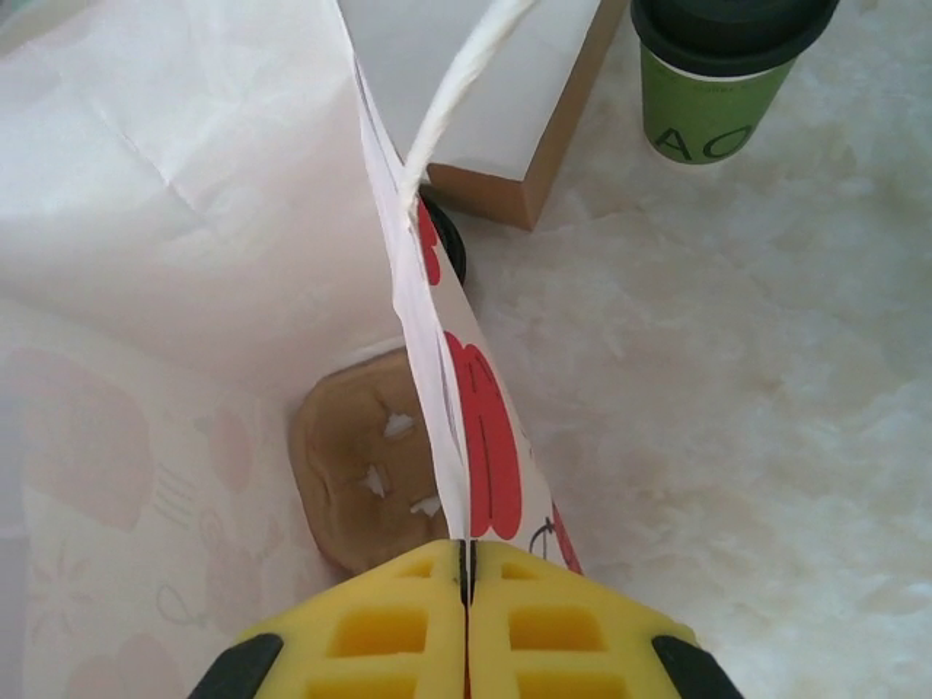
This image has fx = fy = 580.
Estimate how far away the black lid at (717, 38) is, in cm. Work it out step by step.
True span ~ 7.3 cm
Endpoints: (641, 38), (816, 38)
Span in pixels = 816 - 641 = 175 px
Depth = focal length * true span / span in pixels = 580 * 7.3 / 175 = 24.2 cm
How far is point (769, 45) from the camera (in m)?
0.241
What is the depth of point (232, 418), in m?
0.274
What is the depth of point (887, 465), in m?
0.289
